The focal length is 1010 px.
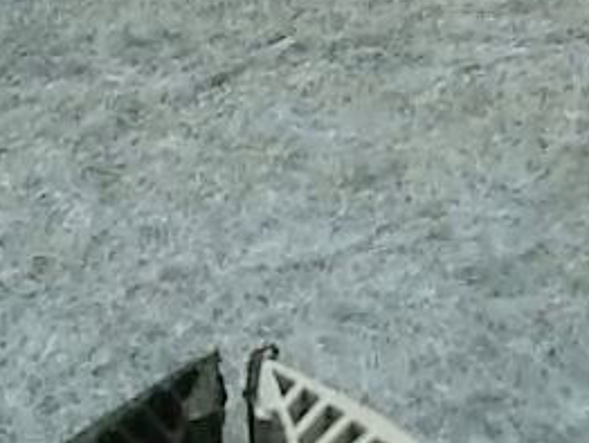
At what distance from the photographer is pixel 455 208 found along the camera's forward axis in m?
0.18

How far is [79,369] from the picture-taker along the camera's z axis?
0.615 feet

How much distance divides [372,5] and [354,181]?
0.126 ft

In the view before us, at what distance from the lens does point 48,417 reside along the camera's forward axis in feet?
0.61

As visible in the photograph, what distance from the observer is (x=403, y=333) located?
0.577ft

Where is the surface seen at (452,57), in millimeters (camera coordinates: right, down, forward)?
(30, -31, 195)

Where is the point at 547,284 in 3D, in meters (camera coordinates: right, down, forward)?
(0.043, 0.011, 0.174)

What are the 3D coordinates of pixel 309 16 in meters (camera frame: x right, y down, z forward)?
(0.003, -0.041, 0.206)

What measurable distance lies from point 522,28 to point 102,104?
0.09 metres

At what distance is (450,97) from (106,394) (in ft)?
0.28

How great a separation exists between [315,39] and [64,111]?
0.05 metres

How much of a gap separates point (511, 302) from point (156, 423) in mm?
80

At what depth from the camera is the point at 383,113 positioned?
0.634 ft

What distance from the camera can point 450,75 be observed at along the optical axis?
0.19 meters

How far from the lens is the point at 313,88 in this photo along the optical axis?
0.20m

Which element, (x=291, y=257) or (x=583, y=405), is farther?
(x=291, y=257)

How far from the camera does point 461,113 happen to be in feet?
0.62

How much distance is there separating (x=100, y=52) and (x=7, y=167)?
3.1 centimetres

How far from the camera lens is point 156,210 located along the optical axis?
0.20 meters
